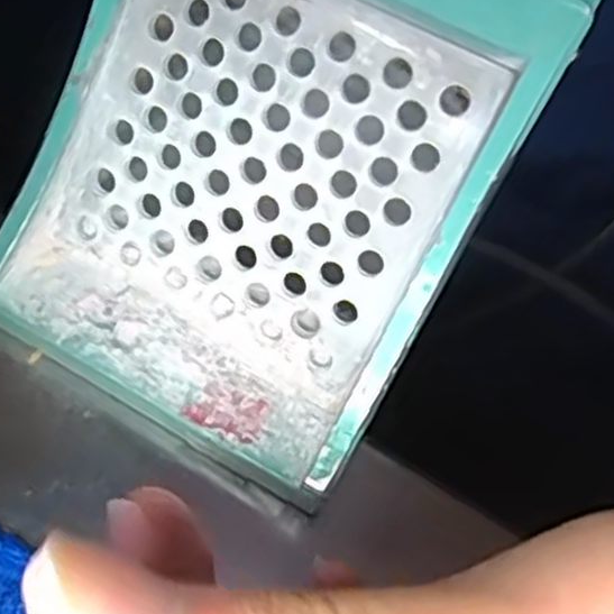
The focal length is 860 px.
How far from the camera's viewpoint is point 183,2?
14.0cm

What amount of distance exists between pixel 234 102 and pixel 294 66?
0.040 ft

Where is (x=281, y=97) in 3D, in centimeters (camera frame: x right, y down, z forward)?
(-0.4, -3.5, 14.0)

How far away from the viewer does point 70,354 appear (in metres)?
0.150

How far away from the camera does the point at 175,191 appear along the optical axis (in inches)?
5.93

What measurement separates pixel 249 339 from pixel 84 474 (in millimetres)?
37

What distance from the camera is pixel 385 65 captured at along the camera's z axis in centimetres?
13.5

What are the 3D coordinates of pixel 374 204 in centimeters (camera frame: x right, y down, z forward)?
(1.1, -1.7, 14.2)

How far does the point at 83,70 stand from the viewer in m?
0.145

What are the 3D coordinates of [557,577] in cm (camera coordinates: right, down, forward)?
(2.5, 2.7, 9.2)

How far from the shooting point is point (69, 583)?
0.074 metres

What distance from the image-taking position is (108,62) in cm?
14.6

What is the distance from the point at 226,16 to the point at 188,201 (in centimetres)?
3.3

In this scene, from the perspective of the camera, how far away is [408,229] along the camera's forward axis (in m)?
0.142

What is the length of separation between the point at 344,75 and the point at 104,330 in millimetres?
61

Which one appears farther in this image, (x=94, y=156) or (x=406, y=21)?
(x=94, y=156)

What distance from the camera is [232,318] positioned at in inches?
6.07

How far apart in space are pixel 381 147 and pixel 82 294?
59 mm
